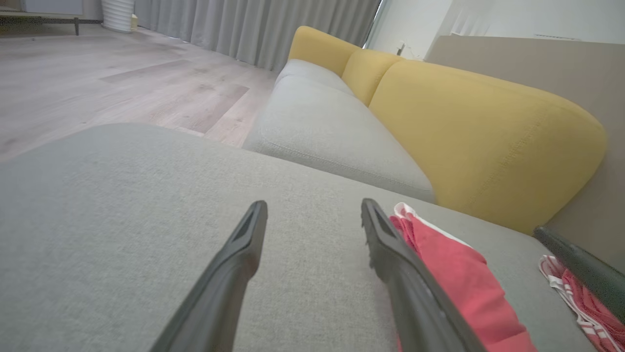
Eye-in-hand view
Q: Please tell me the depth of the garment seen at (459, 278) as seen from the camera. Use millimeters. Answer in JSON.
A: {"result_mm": 229}
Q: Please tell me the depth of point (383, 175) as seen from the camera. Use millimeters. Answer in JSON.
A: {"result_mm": 637}
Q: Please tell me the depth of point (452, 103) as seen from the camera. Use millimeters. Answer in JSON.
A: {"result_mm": 799}
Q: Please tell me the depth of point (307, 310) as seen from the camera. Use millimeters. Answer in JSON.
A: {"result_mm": 203}
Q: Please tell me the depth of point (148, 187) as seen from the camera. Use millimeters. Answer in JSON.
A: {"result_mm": 264}
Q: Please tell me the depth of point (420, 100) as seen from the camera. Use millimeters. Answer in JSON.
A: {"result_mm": 991}
